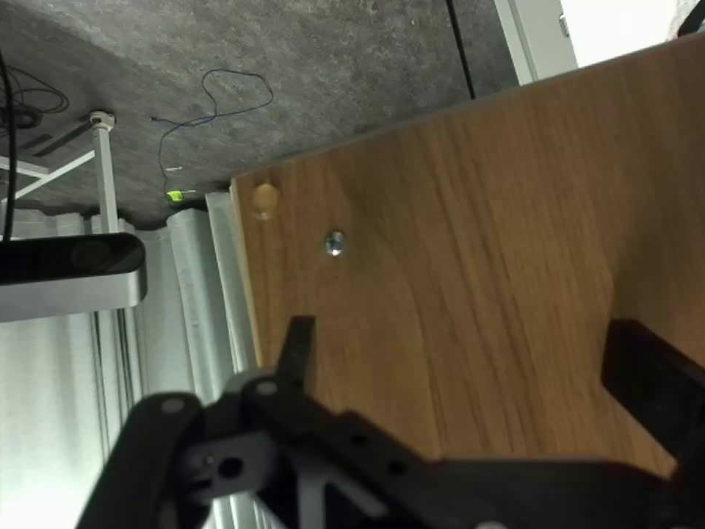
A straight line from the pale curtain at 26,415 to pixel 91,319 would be 0.62 m long.
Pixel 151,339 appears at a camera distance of 3.35 m.
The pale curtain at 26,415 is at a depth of 2.63 m.
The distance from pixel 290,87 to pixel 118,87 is 0.73 m.
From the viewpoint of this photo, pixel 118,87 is 2.23 m away.
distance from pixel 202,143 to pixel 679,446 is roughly 2.86 m
